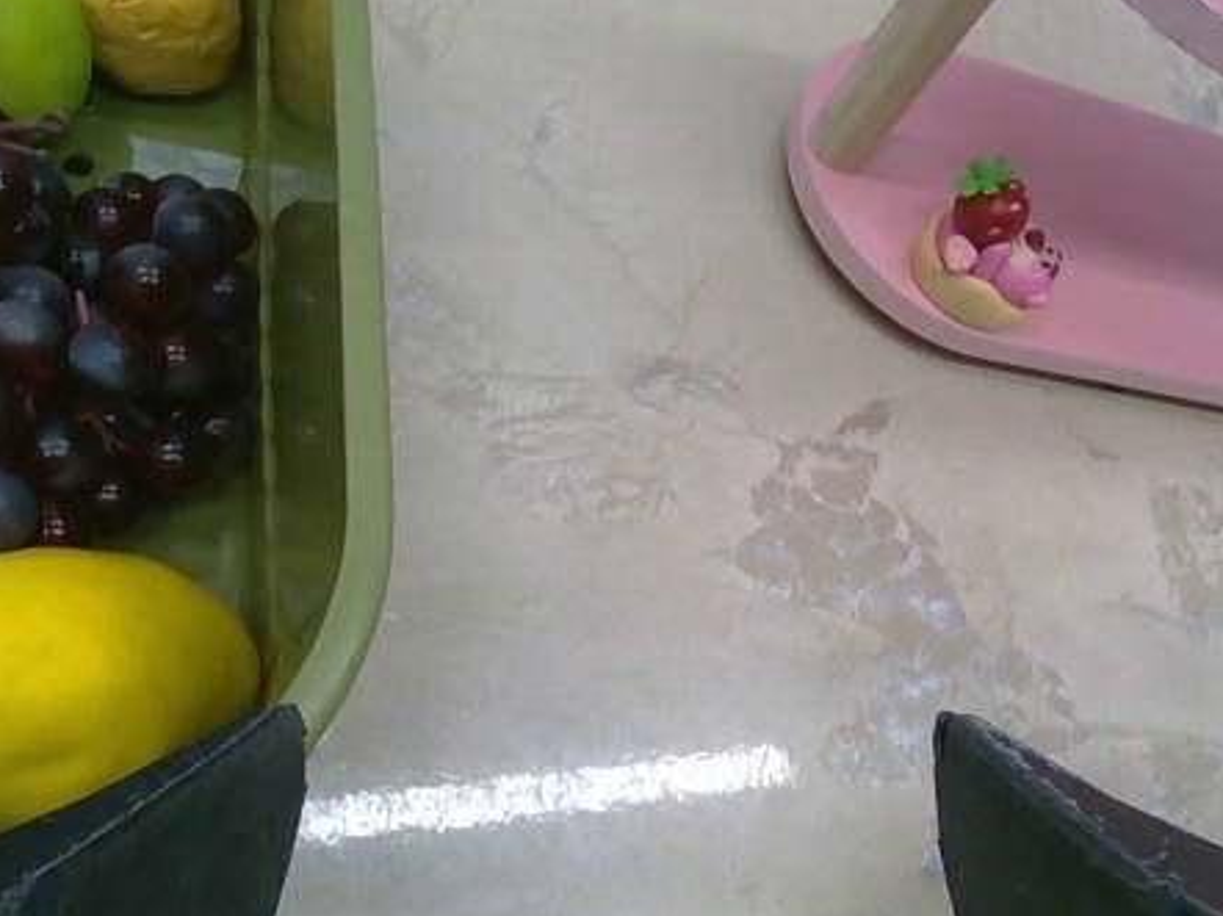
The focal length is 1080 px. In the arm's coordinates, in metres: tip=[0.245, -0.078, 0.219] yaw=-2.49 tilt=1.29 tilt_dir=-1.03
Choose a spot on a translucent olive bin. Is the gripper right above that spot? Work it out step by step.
Translucent olive bin: pixel (325, 352)
Spot straight below the gripper: (397, 902)
Error right in the picture ~ -0.045 m
Error up in the picture ~ 0.093 m
Picture right, in the arm's axes = (cos(yaw), sin(yaw)) = (cos(-2.49), sin(-2.49)) = (-0.795, -0.606)
Picture up, in the arm's axes = (-sin(yaw), cos(yaw)) = (0.606, -0.795)
Move = error right * picture right + error up * picture up = -0.045 * (-0.795, -0.606) + 0.093 * (0.606, -0.795) = (0.092, -0.047) m
Target = tip + move = (0.245, -0.078) + (0.092, -0.047) = (0.337, -0.125) m
Distance to move = sqrt(0.092**2 + (-0.047)**2) = 0.103 m
Lined up (within 0.02 m)? 0.103 >= 0.02, so no
